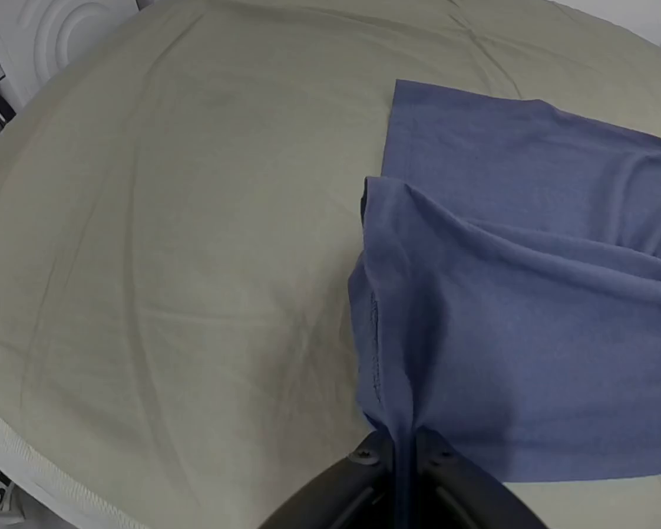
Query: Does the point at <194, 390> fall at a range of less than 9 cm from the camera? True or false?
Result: false
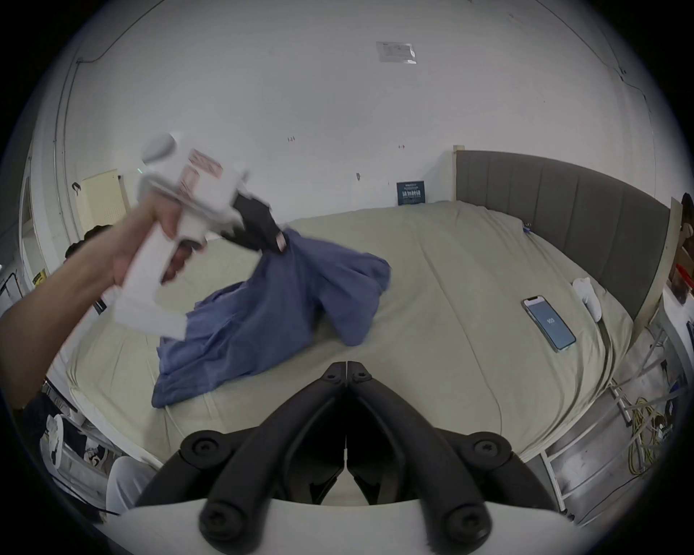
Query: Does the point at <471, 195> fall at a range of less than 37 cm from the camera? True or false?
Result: false
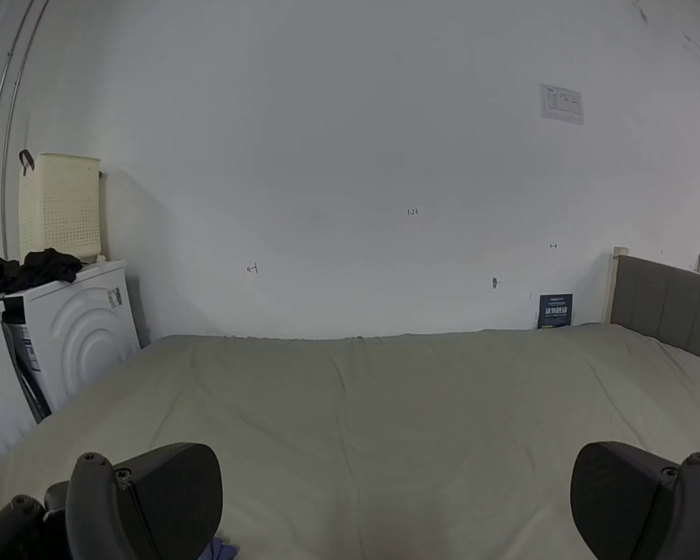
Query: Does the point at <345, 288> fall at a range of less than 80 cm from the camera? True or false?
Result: false
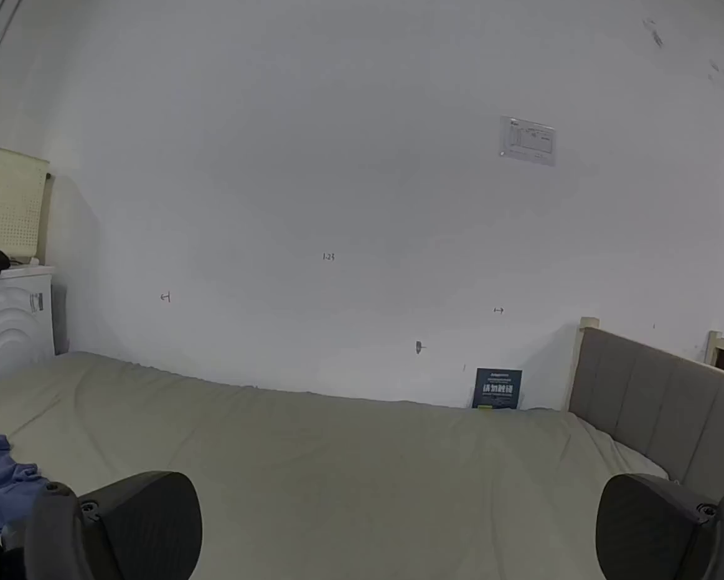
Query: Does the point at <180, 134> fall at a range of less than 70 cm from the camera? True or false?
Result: false
